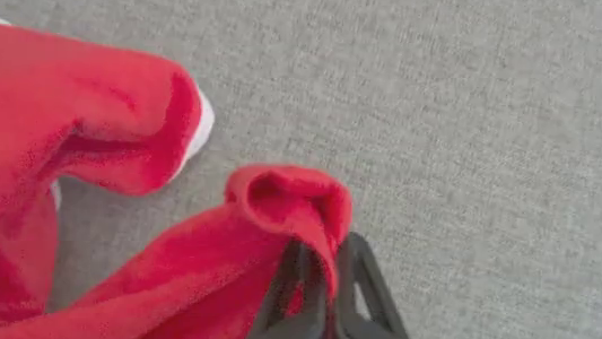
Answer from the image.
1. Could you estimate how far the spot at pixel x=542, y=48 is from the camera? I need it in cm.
About 18.8 centimeters
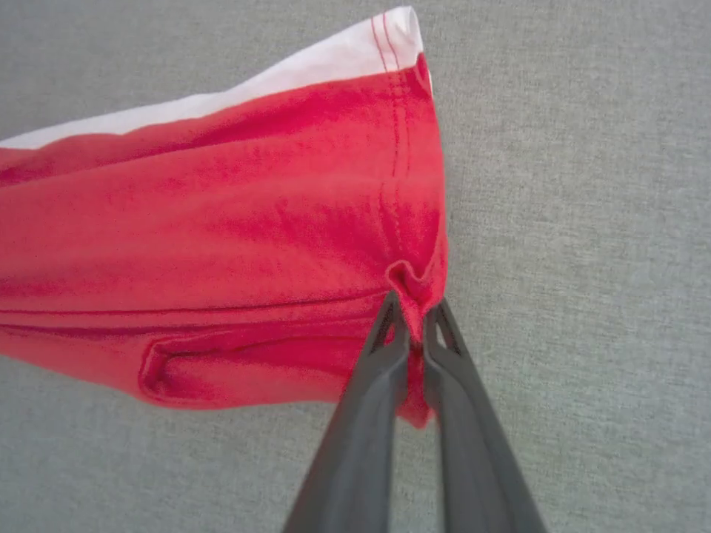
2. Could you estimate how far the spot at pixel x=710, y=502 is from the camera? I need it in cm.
About 11.1 centimeters
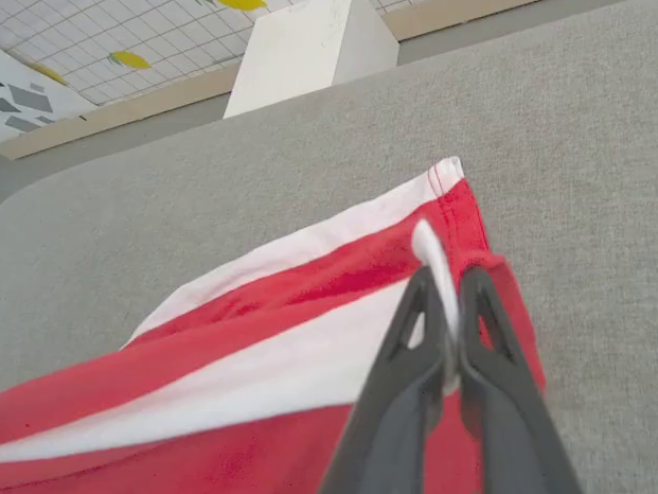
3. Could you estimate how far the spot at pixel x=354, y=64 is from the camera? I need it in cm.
About 81.9 centimeters
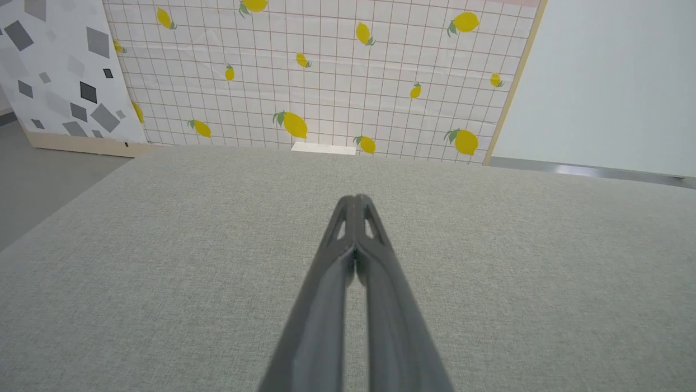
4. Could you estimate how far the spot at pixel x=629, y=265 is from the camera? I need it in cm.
About 27.3 centimeters
